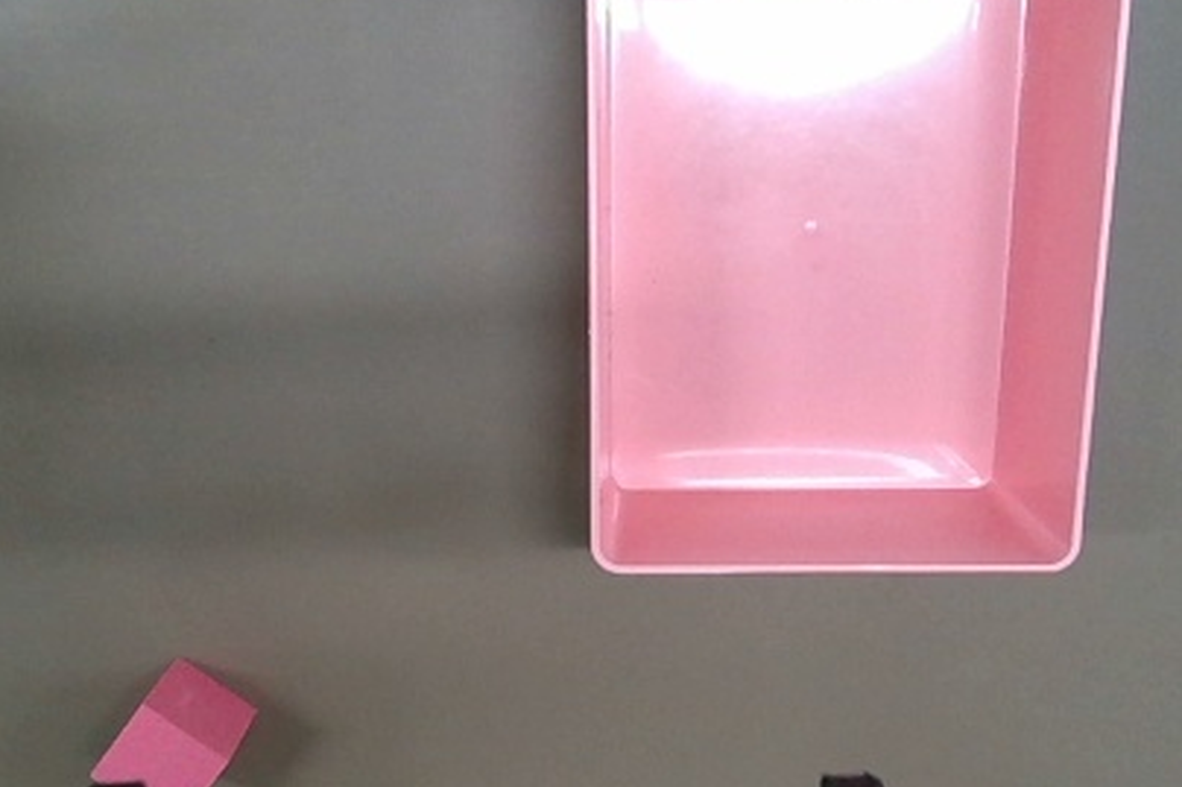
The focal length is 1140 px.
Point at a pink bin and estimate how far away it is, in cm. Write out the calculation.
Location: (858, 83)
Endpoints: (592, 225), (1107, 225)
Apparent size = 1107 - 592 = 515 px
Real size ≈ 25.2 cm
Depth = focal length * real size / apparent size = 1140 * 25.2 / 515 = 55.8 cm
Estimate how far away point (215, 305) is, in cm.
64.4
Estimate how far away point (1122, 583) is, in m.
0.662
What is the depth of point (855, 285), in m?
0.628
